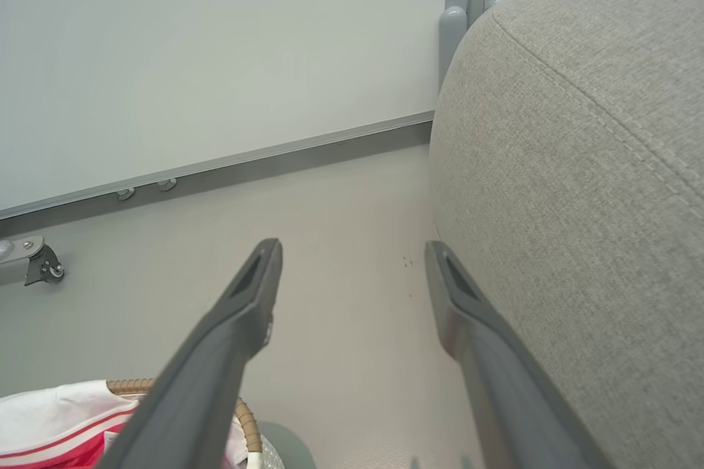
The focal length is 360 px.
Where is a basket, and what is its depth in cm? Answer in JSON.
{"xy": [263, 464], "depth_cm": 25.4}
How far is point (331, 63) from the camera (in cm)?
54.8
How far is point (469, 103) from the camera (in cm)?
25.7
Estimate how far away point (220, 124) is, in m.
0.60
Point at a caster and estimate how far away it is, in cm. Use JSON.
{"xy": [46, 270], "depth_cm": 59.7}
